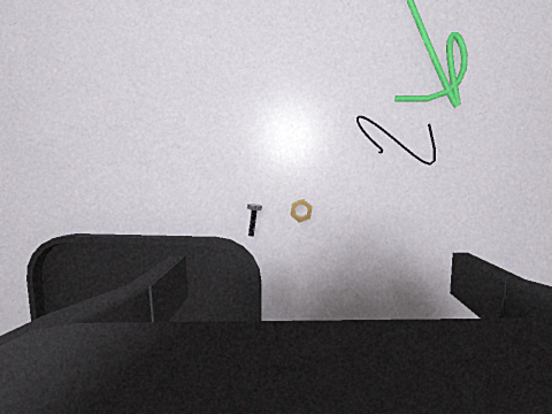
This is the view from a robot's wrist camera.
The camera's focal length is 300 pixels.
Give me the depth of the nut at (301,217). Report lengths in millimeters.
Its depth is about 369 mm.
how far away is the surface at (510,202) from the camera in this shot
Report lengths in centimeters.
35.5 cm, roughly.
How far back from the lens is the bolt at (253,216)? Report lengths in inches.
Somewhere near 14.8 in.
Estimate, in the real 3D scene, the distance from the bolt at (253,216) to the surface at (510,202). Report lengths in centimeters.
I get 32.0 cm.
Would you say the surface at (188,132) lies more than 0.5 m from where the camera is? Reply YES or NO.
NO.
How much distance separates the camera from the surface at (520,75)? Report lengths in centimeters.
Estimated at 33.6 cm.
